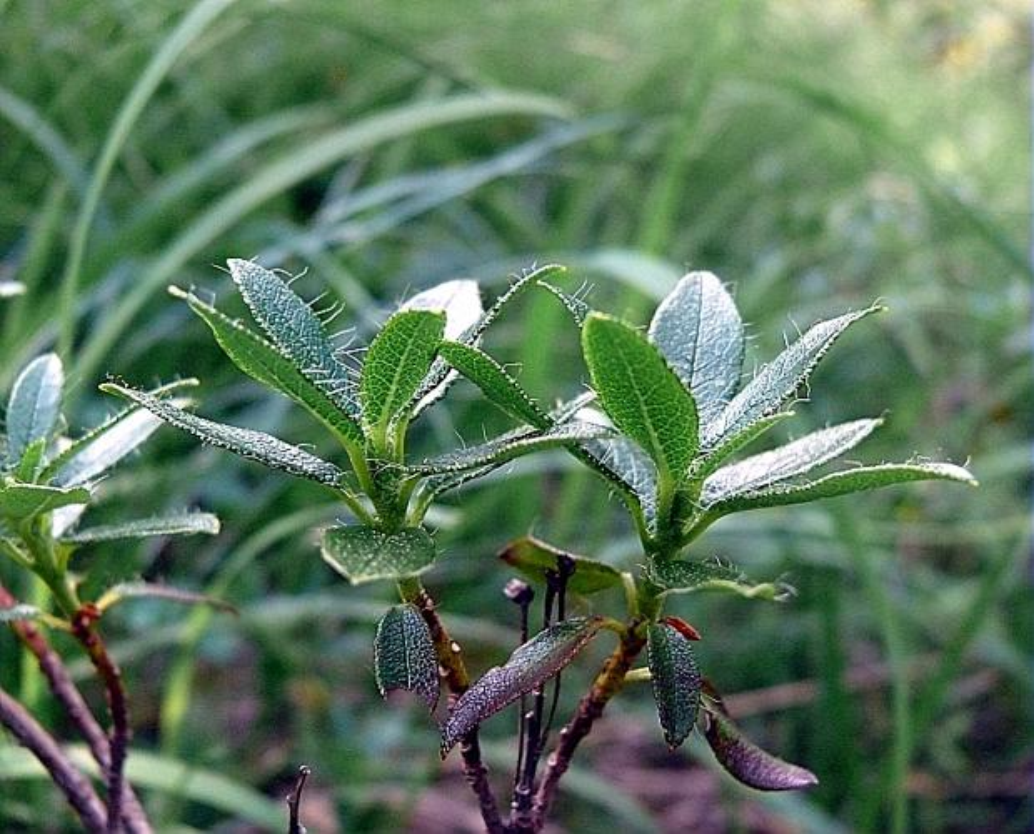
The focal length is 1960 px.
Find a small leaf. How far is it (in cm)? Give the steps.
Position in the image: (235, 439)
Endpoints: (100, 386), (339, 479)
Apparent span = sqrt((339 - 100)**2 + (479 - 386)**2) = 256 px
Actual span ~ 2.1 cm
Depth = focal length * actual span / apparent span = 1960 * 2.1 / 256 = 16.1 cm
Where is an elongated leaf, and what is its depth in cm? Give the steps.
Position in the image: (841, 484)
Endpoints: (707, 507), (961, 467)
Apparent span = sqrt((961 - 707)**2 + (507 - 467)**2) = 257 px
Actual span ~ 2.1 cm
Depth = focal length * actual span / apparent span = 1960 * 2.1 / 257 = 16.0 cm
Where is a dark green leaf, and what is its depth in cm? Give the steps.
Position in the image: (517, 676)
Endpoints: (442, 734), (601, 617)
Apparent span = sqrt((601 - 442)**2 + (734 - 617)**2) = 197 px
Actual span ~ 1.7 cm
Depth = focal length * actual span / apparent span = 1960 * 1.7 / 197 = 16.9 cm
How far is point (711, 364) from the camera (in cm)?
18.5
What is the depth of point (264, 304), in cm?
16.8
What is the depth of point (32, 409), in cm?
19.7
